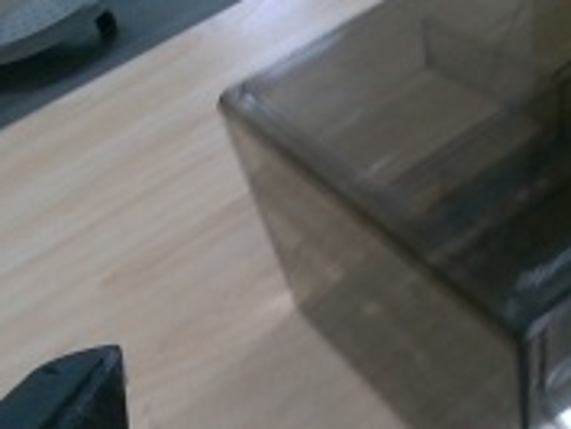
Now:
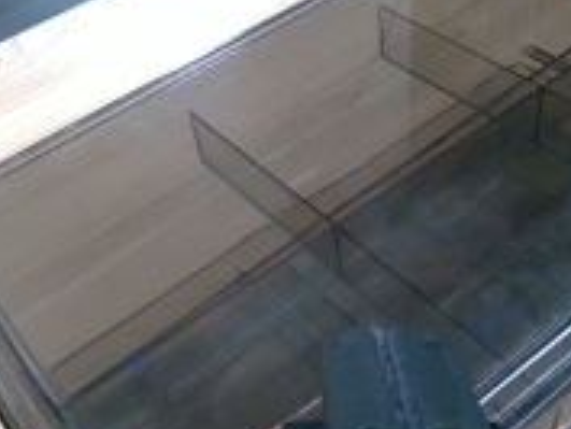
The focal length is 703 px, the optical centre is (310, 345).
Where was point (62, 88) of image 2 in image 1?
[259, 55]
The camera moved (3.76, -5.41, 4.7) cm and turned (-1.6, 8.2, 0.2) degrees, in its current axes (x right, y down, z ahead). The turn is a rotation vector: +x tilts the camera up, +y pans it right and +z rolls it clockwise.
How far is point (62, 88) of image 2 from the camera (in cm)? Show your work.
Match in image 1: (259, 55)
Lens distortion: small
With the camera's turn undone = (259, 55) rotated by (1.6, -8.2, -0.2) degrees = (154, 26)
Disparity in x = 154 − 62 = 92 px
Pixels from centre = 154 − 310 = -156 px
Depth = (focal length × move right − pixels from centre × move ahead) / disparity = (703 × 3.76 − (-156) × 4.7) / 92 = (2643.28 − (-733.2)) / 92 = 3376.48 / 92 = 36.7 cm
